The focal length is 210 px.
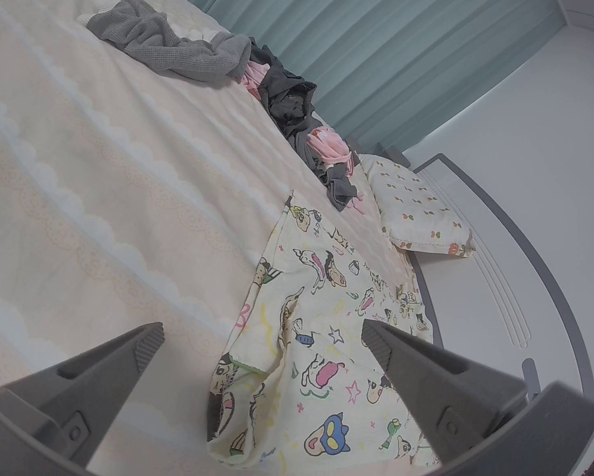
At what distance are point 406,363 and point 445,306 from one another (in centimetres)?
82.7

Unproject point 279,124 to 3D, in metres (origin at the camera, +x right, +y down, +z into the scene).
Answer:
(-0.033, -0.253, 0.435)

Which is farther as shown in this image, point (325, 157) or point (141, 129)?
point (325, 157)

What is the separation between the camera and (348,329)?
0.261 metres

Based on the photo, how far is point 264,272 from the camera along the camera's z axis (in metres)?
0.194

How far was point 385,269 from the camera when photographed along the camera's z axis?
0.520m

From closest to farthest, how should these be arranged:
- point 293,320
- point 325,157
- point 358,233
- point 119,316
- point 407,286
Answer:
point 119,316
point 293,320
point 325,157
point 358,233
point 407,286

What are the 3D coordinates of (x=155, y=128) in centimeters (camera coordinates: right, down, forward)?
(-13.8, -10.9, 16.5)

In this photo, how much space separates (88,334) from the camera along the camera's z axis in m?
0.073

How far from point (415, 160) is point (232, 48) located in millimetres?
1411

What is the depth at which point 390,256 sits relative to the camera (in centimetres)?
65.2

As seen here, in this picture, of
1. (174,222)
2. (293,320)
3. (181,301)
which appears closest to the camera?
(181,301)

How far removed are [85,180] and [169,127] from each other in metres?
0.116

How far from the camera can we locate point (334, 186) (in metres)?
0.437

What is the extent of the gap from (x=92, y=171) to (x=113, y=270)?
81 mm

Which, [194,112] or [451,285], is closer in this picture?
[194,112]

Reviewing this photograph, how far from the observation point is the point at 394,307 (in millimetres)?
426

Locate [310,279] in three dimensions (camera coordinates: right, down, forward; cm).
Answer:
(1.3, 4.0, 20.9)

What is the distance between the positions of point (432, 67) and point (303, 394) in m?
1.799

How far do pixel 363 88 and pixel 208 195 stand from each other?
1.509 metres

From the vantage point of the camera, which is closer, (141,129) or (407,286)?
(141,129)

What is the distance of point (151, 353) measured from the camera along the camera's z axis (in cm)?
8.0

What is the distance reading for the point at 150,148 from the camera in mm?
152
